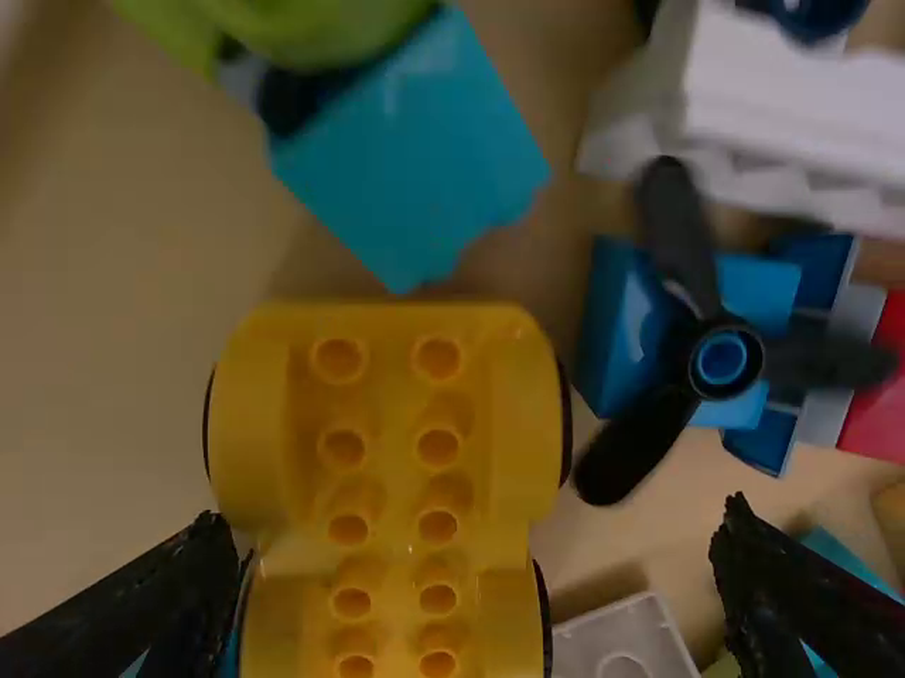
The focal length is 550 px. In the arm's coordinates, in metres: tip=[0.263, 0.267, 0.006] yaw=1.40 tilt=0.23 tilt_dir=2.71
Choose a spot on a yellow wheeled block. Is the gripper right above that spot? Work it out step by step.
Yellow wheeled block: at (426, 482)
Going straight down, the gripper lands at: (467, 544)
Offset right in the picture ≈ -0.007 m
Offset up in the picture ≈ 0.013 m
Picture right, in the arm's axes = (cos(yaw), sin(yaw)) = (cos(1.40), sin(1.40)) = (0.170, 0.985)
Picture up, in the arm's axes = (-sin(yaw), cos(yaw)) = (-0.985, 0.170)
Move = offset right × picture right + offset up × picture up = -0.007 × (0.170, 0.985) + 0.013 × (-0.985, 0.170) = (-0.014, -0.005) m
Goal = tip + move = (0.263, 0.267) + (-0.014, -0.005) = (0.249, 0.262) m
Distance to move = √((-0.014)² + (-0.005)²) = 0.015 m
Lined up (within 0.02 m)? 0.015 < 0.02, so yes
